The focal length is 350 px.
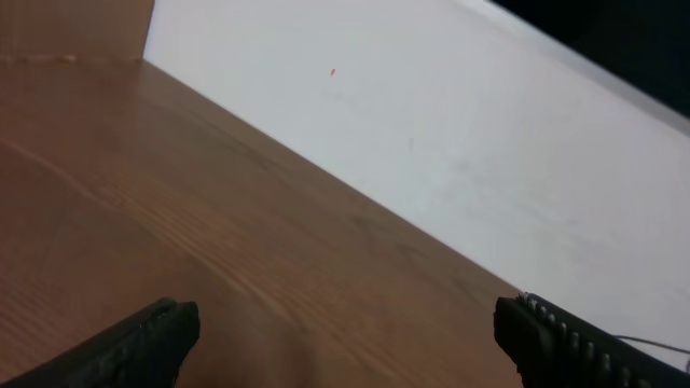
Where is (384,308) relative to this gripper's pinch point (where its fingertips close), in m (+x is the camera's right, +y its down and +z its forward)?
(0.047, 0.110, 0.344)

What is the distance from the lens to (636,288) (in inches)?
23.92

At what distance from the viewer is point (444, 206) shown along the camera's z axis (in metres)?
0.639

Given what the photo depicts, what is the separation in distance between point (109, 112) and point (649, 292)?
0.916 metres

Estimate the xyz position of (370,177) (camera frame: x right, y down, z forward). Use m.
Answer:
(0.042, -0.032, 0.654)

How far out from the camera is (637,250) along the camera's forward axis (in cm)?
58.5

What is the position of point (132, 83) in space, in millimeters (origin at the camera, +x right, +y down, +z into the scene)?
(-360, -185, 578)

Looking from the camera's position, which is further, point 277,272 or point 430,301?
point 430,301

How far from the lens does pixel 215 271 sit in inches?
14.17

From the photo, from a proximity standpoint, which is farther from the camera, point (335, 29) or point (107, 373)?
point (335, 29)

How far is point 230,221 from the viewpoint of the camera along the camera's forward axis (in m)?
0.430

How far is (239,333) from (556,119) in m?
0.544

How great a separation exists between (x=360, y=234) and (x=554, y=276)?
37.9cm

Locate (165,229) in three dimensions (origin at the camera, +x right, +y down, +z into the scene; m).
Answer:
(-0.195, 0.037, 0.373)

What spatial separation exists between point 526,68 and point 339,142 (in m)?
0.326

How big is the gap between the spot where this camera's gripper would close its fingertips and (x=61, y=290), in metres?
0.290

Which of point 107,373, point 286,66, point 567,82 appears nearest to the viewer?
point 107,373

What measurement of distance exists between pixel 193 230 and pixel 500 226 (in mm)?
507

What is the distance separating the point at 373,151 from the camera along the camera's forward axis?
635 mm

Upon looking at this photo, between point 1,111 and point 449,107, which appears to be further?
point 449,107

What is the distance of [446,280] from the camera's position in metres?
0.563

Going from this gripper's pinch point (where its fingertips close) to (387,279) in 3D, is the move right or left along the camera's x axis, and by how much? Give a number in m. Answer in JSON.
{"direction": "right", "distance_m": 0.057}

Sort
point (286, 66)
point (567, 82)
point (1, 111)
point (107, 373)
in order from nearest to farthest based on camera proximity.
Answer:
point (107, 373)
point (1, 111)
point (567, 82)
point (286, 66)

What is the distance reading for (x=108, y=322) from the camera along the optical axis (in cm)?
27.1

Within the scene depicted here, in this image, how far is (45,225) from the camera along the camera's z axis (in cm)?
30.9

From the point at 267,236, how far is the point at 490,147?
391mm

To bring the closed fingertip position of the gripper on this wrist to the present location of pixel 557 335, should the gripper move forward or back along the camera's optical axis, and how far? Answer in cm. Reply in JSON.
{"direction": "back", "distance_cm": 2.1}
